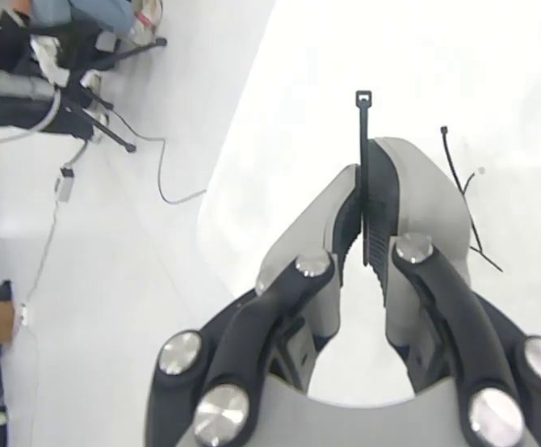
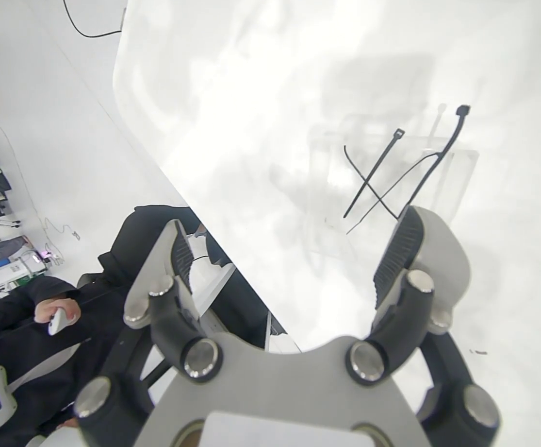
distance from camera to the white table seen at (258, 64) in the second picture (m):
0.176
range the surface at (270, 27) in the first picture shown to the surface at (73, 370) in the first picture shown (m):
3.086
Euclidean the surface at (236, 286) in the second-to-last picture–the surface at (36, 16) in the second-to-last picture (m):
2.123
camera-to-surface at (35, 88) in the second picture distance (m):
1.783
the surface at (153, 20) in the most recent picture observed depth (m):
0.208
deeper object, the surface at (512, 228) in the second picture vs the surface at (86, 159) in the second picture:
surface at (86, 159) in the second picture
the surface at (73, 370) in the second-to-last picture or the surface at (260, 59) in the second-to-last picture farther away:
surface at (73, 370) in the second-to-last picture
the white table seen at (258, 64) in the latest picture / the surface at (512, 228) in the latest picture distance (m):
0.229
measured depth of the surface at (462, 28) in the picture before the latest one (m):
0.226
